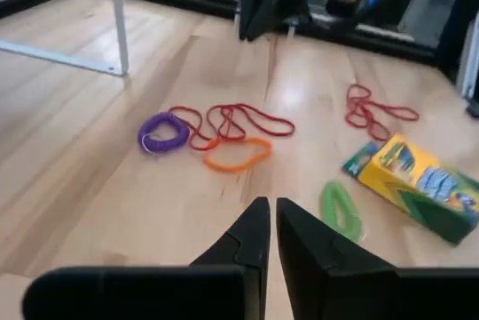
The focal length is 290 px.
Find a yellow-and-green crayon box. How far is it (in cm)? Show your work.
Location: (441, 196)
Endpoints: (364, 146), (478, 220)
Apparent size = √((478 − 364)² + (220 − 146)²) = 136 px
Actual size ≈ 12.5 cm
Depth = focal length × actual size / apparent size = 290 × 12.5 / 136 = 26.7 cm
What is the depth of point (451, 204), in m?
0.24
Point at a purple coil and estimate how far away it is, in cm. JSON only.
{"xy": [153, 146], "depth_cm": 26.4}
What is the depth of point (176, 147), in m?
0.27
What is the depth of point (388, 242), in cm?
23.4
